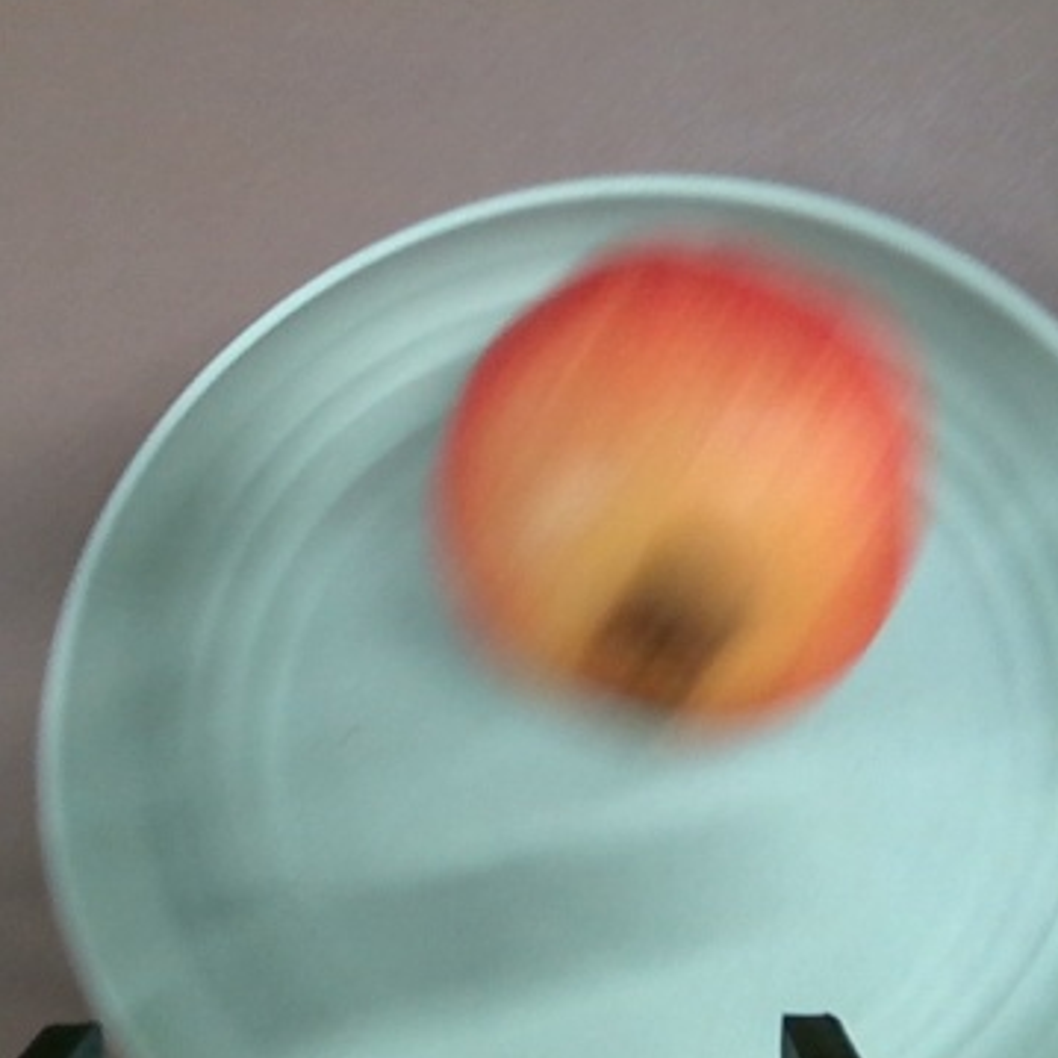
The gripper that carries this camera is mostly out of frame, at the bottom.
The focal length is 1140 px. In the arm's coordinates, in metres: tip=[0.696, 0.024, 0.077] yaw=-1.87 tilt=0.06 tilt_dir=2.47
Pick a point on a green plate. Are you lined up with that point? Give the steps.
Green plate: at (443, 944)
Where the gripper would land: (472, 843)
Gap right in the picture ≈ -0.007 m
Gap up in the picture ≈ -0.023 m
Picture right, in the arm's axes = (cos(yaw), sin(yaw)) = (cos(-1.87), sin(-1.87)) = (-0.295, -0.956)
Picture up, in the arm's axes = (-sin(yaw), cos(yaw)) = (0.956, -0.295)
Move = gap right × picture right + gap up × picture up = -0.007 × (-0.295, -0.956) + (-0.023) × (0.956, -0.295) = (-0.020, 0.013) m
Target = tip + move = (0.696, 0.024) + (-0.020, 0.013) = (0.676, 0.037) m
Length of the move = √((-0.020)² + 0.013²) = 0.024 m
Lined up (within 0.02 m)? 0.024 ≥ 0.02, so no
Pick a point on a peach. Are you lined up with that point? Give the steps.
Peach: at (679, 464)
Where the gripper would land: (472, 843)
Gap right in the picture ≈ 0.033 m
Gap up in the picture ≈ 0.081 m
Picture right, in the arm's axes = (cos(yaw), sin(yaw)) = (cos(-1.87), sin(-1.87)) = (-0.295, -0.956)
Picture up, in the arm's axes = (-sin(yaw), cos(yaw)) = (0.956, -0.295)
Move = gap right × picture right + gap up × picture up = 0.033 × (-0.295, -0.956) + 0.081 × (0.956, -0.295) = (0.068, -0.055) m
Target = tip + move = (0.696, 0.024) + (0.068, -0.055) = (0.764, -0.031) m
Length of the move = √(0.068² + (-0.055)²) = 0.087 m
Lined up (within 0.02 m)? 0.087 ≥ 0.02, so no
